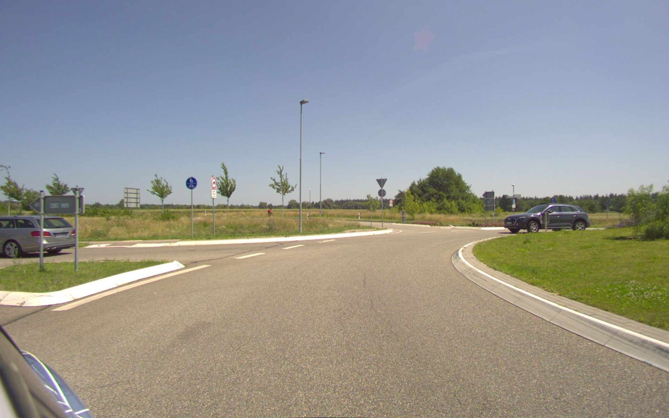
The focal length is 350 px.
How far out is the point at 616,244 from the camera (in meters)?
8.60

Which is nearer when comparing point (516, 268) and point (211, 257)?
point (516, 268)

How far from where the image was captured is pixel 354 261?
31.9 feet

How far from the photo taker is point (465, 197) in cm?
7271

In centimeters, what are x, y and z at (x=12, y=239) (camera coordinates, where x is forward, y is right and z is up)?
(1207, -1100, -108)

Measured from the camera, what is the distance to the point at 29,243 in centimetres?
1204

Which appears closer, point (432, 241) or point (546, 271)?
point (546, 271)

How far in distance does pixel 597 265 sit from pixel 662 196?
5.25 meters

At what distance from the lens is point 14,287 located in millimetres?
6247

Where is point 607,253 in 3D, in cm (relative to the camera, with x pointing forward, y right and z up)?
(791, 633, -102)

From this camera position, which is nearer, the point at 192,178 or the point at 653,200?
the point at 653,200

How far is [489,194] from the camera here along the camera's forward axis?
27857 mm

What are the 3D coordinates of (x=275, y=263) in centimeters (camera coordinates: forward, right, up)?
(950, -148, -149)

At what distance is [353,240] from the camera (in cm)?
1715

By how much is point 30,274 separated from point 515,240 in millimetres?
13831

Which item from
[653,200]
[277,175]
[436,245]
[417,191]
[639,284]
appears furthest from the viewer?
[417,191]

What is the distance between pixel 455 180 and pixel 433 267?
70.1 metres

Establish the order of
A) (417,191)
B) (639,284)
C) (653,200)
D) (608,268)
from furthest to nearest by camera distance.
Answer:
(417,191) > (653,200) > (608,268) > (639,284)

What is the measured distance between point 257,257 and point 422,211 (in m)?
60.1

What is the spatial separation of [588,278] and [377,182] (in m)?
21.0

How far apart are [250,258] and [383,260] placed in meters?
4.11

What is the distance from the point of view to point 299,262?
9.56 metres

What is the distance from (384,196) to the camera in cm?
2644
